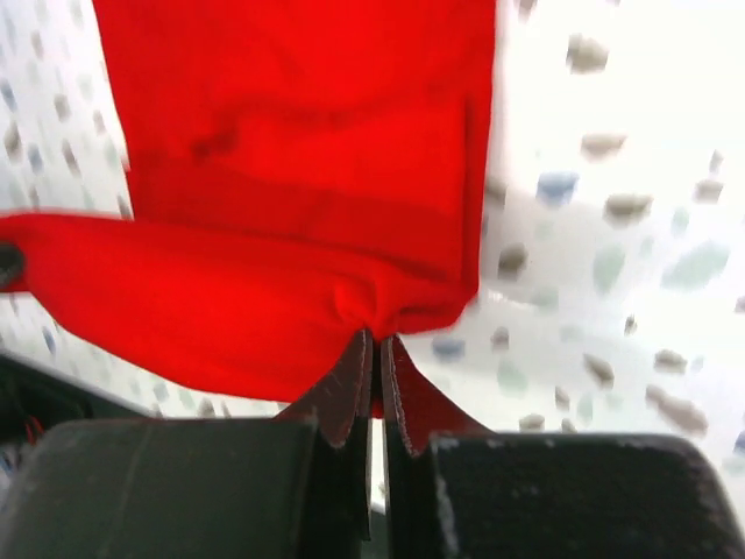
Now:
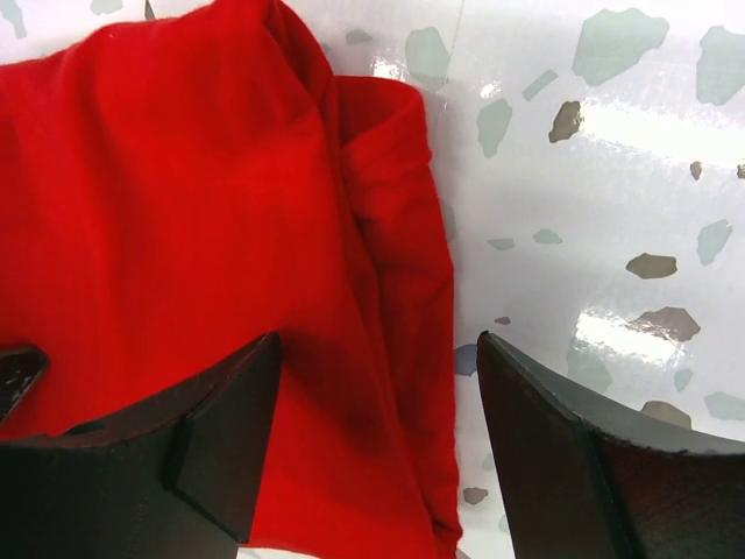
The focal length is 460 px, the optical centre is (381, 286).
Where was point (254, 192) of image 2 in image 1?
out of view
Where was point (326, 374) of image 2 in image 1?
out of view
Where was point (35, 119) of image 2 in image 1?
out of view
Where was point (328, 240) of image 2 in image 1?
out of view
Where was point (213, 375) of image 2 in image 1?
on the gripper
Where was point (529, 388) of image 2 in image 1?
on the gripper
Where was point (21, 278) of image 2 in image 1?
out of view
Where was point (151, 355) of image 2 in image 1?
out of view
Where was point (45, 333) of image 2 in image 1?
out of view
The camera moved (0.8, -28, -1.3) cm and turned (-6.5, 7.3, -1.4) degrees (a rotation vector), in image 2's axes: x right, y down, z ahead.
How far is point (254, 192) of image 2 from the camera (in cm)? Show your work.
In image 1: out of view, so can't triangulate
Depth ~ 15.0 cm
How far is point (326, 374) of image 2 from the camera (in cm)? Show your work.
In image 1: out of view, so can't triangulate
Depth ~ 15.9 cm
